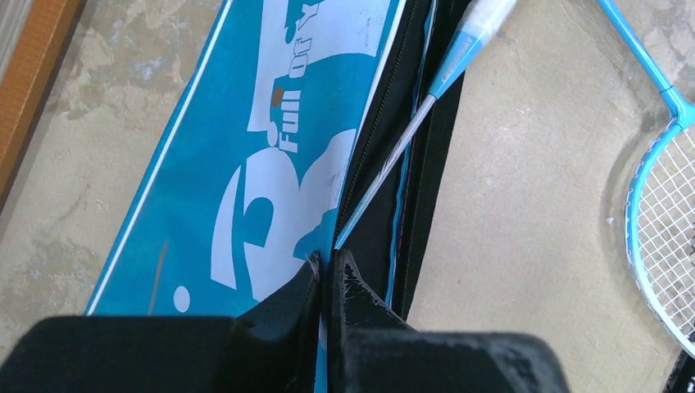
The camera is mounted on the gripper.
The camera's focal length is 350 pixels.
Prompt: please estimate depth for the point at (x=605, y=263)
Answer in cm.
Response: 26.9 cm

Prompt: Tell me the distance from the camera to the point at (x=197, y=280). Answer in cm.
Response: 21.4 cm

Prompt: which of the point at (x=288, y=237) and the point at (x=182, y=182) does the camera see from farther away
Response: the point at (x=182, y=182)

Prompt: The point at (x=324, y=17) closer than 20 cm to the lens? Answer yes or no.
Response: yes

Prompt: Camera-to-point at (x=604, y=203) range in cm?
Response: 26.8 cm

